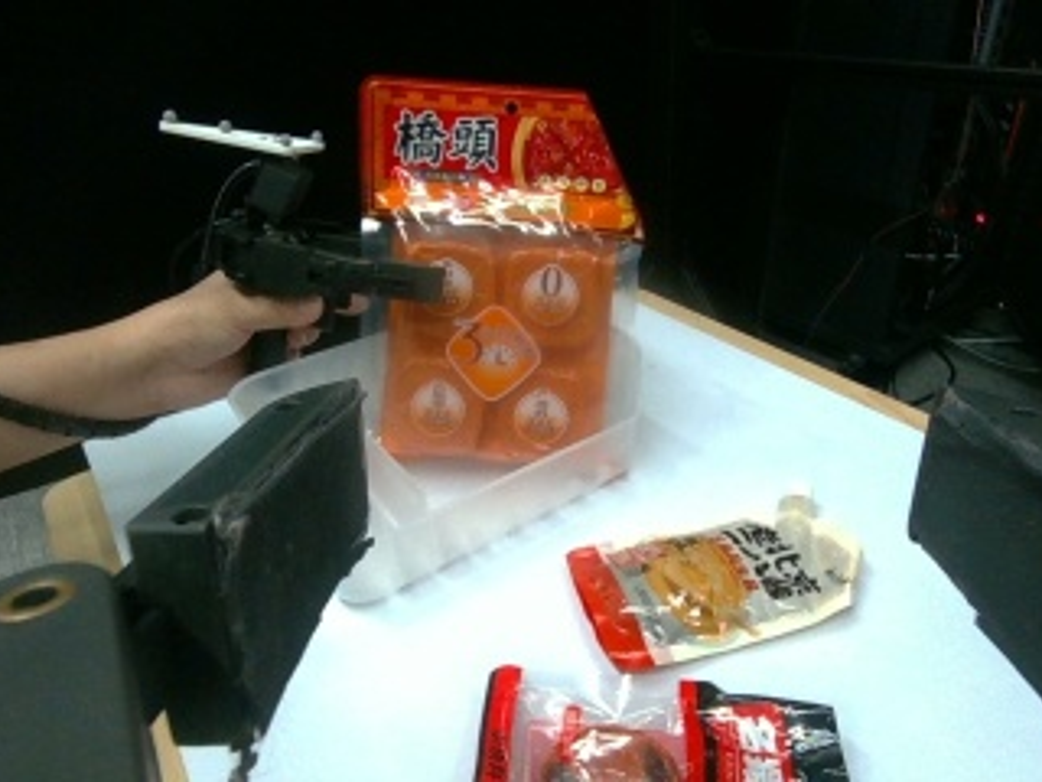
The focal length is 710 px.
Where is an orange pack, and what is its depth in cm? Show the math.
Pixel: (496, 190)
Edges: (501, 86), (501, 461)
Size in the image = 461 - 86 = 375 px
Actual size ≈ 24.8 cm
Depth = focal length × actual size / size in the image = 710 × 24.8 / 375 = 47.0 cm
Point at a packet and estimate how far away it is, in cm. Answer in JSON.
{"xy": [691, 594], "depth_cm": 37.2}
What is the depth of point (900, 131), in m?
1.443
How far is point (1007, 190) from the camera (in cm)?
187.9
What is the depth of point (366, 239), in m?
0.462
